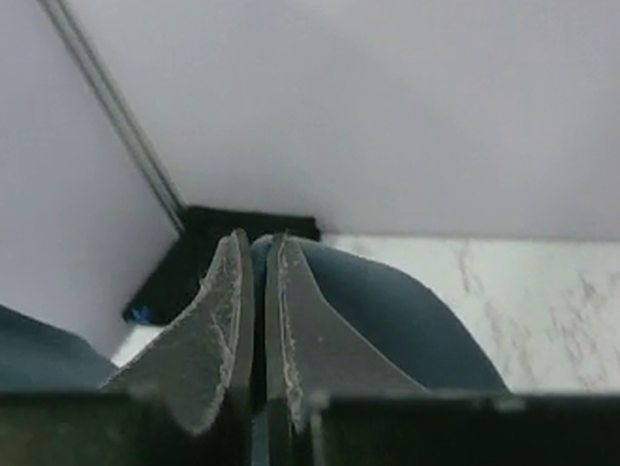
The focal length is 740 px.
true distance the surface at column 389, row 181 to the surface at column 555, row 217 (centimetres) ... 22.1
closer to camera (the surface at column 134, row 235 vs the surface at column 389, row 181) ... surface at column 389, row 181
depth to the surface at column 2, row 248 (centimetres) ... 102.7
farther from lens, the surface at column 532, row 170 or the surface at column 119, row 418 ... surface at column 532, row 170
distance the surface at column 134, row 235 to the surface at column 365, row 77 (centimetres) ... 52.0
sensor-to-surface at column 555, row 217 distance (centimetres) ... 94.8
